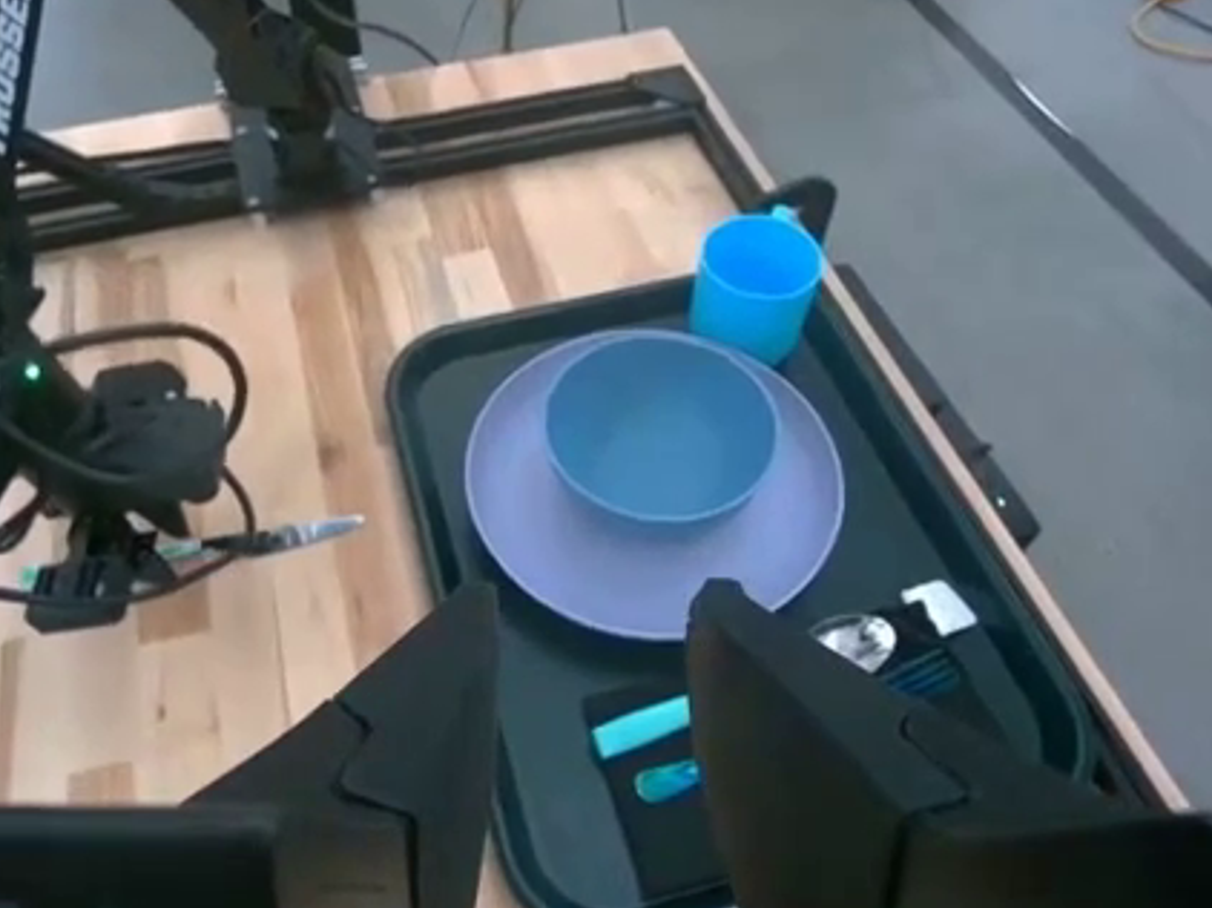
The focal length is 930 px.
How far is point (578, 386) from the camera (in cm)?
62.3
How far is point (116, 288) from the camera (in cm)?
79.1
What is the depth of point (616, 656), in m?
0.585
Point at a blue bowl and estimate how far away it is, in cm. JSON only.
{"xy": [662, 423], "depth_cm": 63.6}
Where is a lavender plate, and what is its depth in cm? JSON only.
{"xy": [618, 576], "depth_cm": 60.5}
